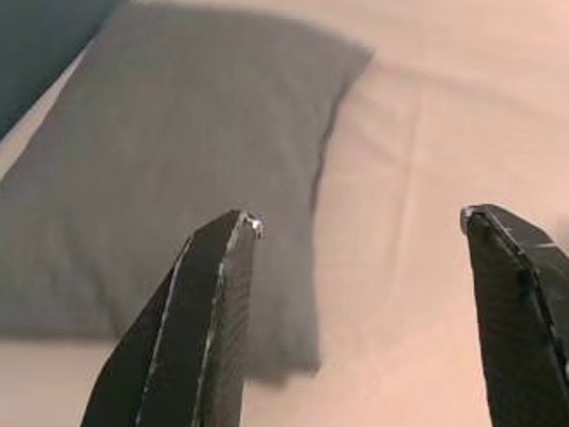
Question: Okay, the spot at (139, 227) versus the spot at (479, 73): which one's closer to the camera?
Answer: The spot at (139, 227)

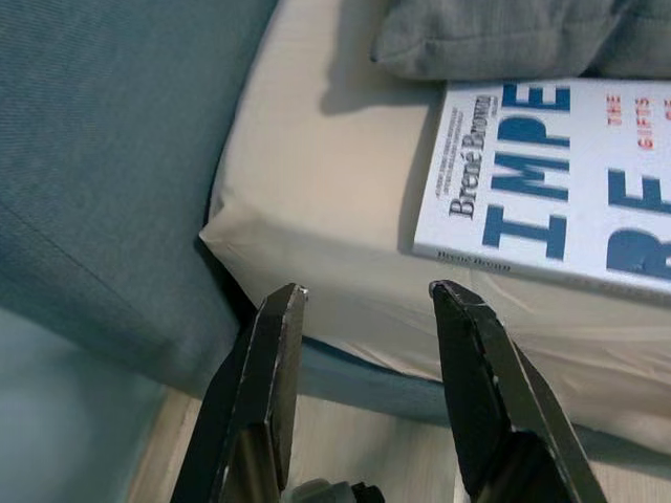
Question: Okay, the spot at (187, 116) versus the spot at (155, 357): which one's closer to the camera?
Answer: The spot at (187, 116)

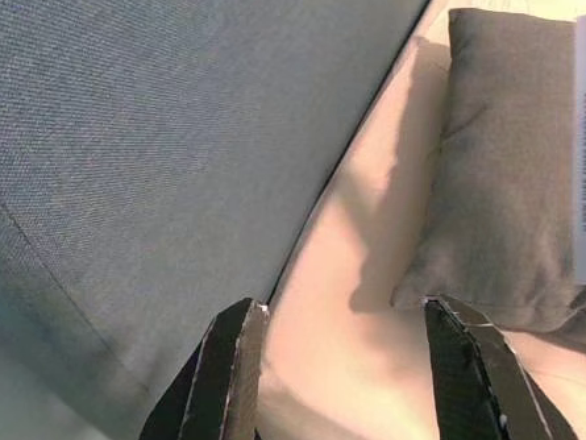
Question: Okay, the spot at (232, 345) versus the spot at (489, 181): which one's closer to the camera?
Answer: The spot at (232, 345)

